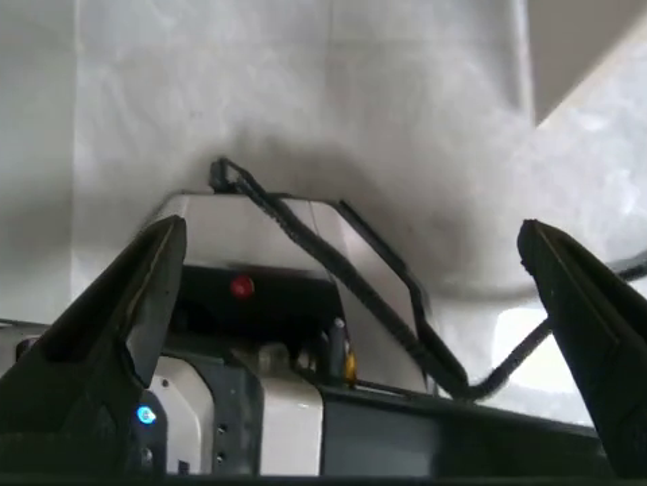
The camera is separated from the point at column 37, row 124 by 34.0 inches.
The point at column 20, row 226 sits 33.8 inches from the camera.
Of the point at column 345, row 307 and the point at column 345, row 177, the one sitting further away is the point at column 345, row 177.
